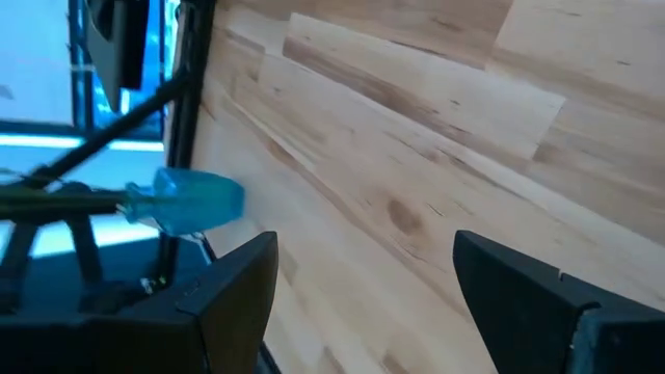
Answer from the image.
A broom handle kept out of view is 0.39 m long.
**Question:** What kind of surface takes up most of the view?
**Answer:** It is a light wooden surface with visible grain and knots.

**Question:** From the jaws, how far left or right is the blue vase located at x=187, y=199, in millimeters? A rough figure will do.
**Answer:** left: 190

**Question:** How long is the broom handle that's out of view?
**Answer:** 0.39 m

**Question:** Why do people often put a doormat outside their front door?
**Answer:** It lets people wipe dirt and water off their shoes before coming inside.

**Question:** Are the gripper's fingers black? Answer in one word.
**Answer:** Yes

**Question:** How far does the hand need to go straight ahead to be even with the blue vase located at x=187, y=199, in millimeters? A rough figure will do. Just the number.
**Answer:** 270

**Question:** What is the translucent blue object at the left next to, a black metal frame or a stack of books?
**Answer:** A black metal frame

